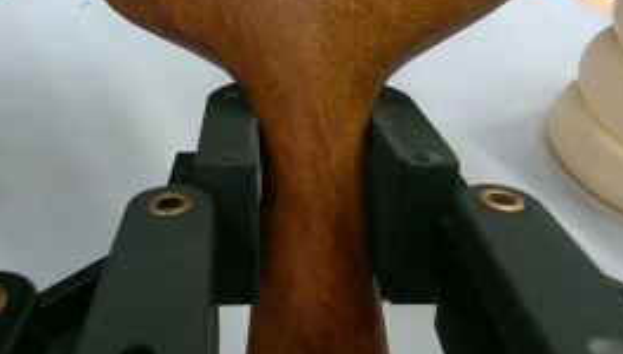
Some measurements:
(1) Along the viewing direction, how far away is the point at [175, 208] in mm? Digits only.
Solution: 72
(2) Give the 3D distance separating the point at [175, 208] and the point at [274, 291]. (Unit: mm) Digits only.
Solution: 27
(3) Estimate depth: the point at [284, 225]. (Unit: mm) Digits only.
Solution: 90
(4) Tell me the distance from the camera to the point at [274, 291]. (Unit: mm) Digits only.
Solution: 90
